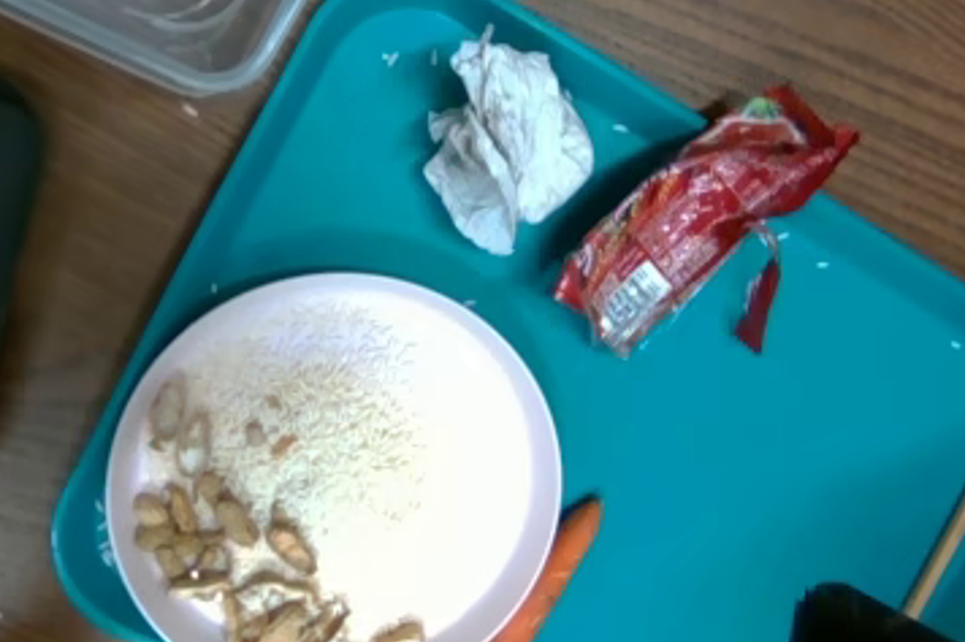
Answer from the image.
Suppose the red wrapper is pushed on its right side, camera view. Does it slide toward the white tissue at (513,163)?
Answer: yes
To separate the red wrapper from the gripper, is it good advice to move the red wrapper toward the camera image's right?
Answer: yes
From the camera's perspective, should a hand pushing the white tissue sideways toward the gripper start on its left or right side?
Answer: right
